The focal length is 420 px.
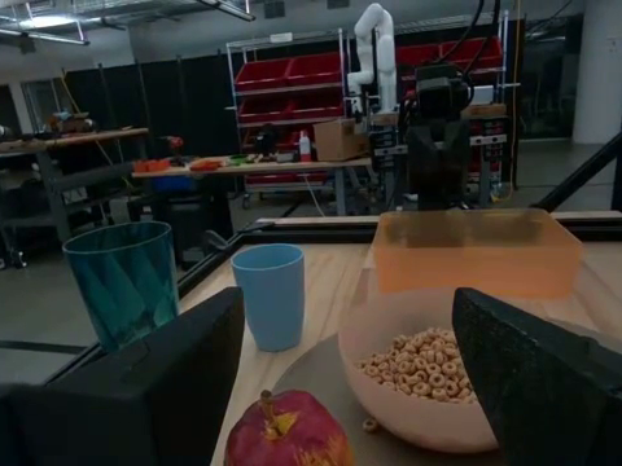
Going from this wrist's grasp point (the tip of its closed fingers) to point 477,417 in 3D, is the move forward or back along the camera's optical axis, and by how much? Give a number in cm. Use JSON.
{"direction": "forward", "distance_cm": 14.3}

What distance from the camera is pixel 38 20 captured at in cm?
503.8

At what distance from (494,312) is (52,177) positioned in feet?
13.15

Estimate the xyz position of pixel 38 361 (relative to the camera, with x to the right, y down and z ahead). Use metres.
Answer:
(-1.420, 0.672, 2.189)

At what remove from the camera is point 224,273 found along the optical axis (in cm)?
69.1

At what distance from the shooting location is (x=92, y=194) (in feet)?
12.85

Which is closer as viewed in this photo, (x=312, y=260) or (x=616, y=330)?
(x=616, y=330)

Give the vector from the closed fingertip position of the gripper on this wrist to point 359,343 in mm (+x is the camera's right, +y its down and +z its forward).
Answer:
(31, 78, 260)

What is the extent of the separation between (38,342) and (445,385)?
270.7 cm

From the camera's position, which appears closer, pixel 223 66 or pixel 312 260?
pixel 312 260

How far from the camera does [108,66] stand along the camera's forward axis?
5166mm

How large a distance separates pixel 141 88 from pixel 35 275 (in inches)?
100.92

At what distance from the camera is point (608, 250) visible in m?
0.64

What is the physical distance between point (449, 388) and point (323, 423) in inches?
4.52

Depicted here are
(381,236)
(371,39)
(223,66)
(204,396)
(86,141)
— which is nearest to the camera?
(204,396)

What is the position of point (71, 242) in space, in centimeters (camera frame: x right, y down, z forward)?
(-21.2, 0.9, 37.4)

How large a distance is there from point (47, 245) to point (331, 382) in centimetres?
428.2

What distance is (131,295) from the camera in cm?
35.4

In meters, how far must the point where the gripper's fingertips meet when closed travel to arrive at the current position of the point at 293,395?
0.17

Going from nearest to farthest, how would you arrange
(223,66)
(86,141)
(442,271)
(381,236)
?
(442,271)
(381,236)
(86,141)
(223,66)

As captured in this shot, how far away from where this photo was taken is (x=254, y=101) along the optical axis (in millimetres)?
4898

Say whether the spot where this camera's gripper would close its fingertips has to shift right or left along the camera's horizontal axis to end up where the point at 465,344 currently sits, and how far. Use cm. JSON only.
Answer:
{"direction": "right", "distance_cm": 2.5}

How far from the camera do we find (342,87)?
179.39 inches

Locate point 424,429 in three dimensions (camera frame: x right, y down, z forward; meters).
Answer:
(0.074, 0.127, 0.268)

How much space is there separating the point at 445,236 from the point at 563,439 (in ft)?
2.08

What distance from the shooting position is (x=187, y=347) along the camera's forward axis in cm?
7.2

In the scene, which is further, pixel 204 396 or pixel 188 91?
pixel 188 91
